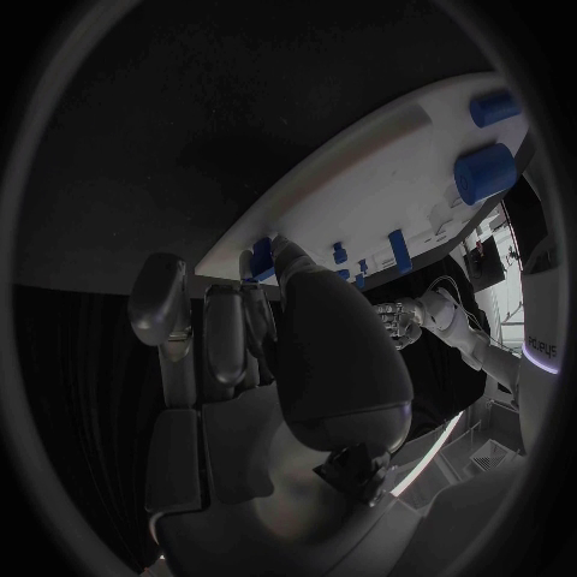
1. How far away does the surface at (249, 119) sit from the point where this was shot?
6.3 centimeters
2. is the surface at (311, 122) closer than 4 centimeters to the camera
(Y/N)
N
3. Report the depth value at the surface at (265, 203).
11.2 centimeters
